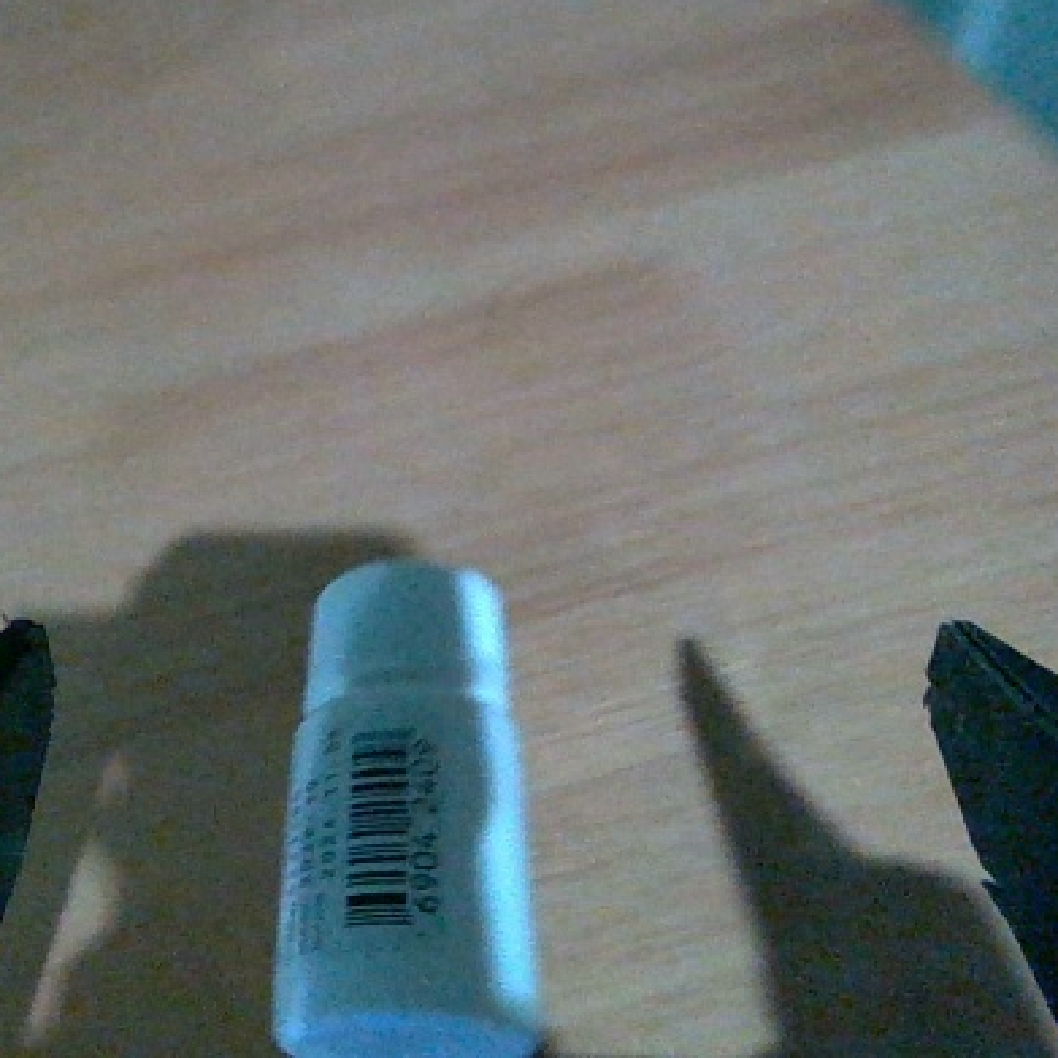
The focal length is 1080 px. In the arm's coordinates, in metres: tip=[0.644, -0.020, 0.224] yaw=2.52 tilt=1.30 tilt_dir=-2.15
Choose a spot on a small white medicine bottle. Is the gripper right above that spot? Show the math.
Small white medicine bottle: pixel (401, 845)
Where the gripper would land: (521, 884)
Gap right in the image: about -0.010 m
Gap up in the image: about -0.010 m (measured in the arm's xy plane; from this camera angle, the point appears above the landing spot)
Image right, in the arm's axes = (cos(yaw), sin(yaw)) = (cos(2.52), sin(2.52)) = (-0.813, 0.582)
Image up, in the arm's axes = (-sin(yaw), cos(yaw)) = (-0.582, -0.813)
Move = gap right * image right + gap up * image up = -0.010 * (-0.813, 0.582) + (-0.010) * (-0.582, -0.813) = (0.014, 0.002) m
Goal = tip + move = (0.644, -0.020) + (0.014, 0.002) = (0.658, -0.018) m
Distance to move = sqrt(0.014^2 + 0.002^2) = 0.014 m
Lined up (within 0.02 m)? 0.014 < 0.02, so yes
